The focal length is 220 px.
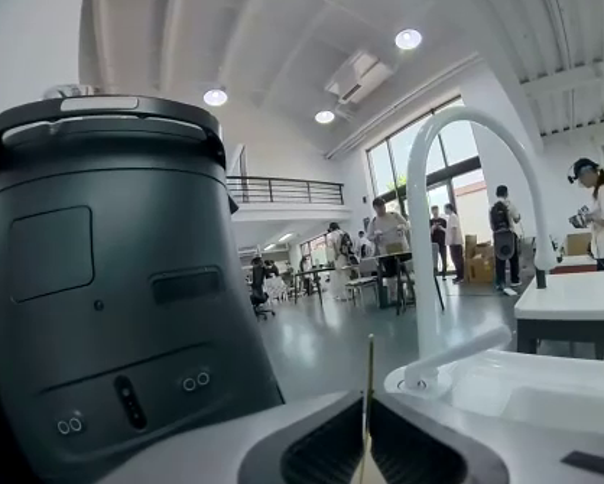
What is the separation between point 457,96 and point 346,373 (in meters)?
5.621

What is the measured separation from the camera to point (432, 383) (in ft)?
0.381

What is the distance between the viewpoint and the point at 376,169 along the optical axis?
5.902m

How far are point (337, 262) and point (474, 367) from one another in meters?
3.709

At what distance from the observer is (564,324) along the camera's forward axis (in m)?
0.293

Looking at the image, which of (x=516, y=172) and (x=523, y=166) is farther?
(x=516, y=172)

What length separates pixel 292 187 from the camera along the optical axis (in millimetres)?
5820

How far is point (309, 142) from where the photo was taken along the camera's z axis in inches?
245.08

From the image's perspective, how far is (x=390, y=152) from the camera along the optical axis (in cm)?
542.9

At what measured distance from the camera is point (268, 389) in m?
0.390

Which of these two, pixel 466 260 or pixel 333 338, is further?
pixel 466 260

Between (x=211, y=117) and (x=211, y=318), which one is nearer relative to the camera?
(x=211, y=318)

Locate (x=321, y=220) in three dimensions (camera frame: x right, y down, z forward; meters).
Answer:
(0.514, -0.596, 6.018)

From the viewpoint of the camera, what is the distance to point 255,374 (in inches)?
15.16

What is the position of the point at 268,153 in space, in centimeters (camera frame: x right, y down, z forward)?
(-90.2, -222.7, 567.0)

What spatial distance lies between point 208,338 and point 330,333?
7.007 feet

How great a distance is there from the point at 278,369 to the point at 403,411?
193.5 centimetres
